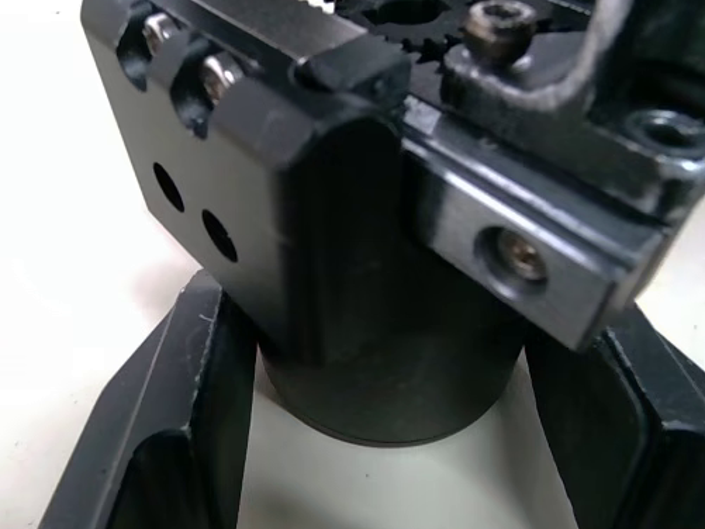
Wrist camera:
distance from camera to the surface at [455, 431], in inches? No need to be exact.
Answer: 4
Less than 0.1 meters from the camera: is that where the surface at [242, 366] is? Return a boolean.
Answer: true
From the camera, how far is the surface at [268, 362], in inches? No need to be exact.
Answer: 3
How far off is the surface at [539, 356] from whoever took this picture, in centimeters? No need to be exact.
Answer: 8
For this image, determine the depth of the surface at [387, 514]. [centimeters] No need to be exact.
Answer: 9
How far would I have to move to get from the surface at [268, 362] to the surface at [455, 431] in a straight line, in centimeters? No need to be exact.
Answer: 3
